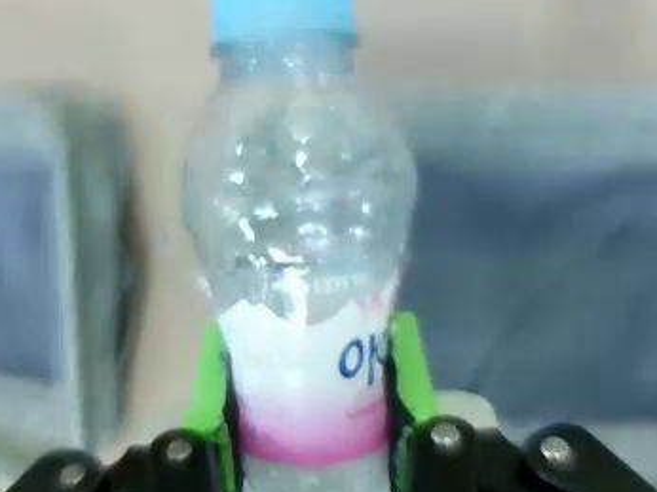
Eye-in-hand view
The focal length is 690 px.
(1) Estimate the camera's range to the bottle at pixel (300, 227). In centimetres, please.
Solution: ~11.9cm
(2) Tell me the distance from the viewpoint to the spot at (112, 346). In centimetres, please.
Solution: ~37.6cm
(3) Which is nearer to the camera, would you say: the spot at (310, 189) or the spot at (621, 75)?
Solution: the spot at (310, 189)
(4) Which is the more faraway one, the spot at (496, 456) or the spot at (477, 65)?
Solution: the spot at (477, 65)
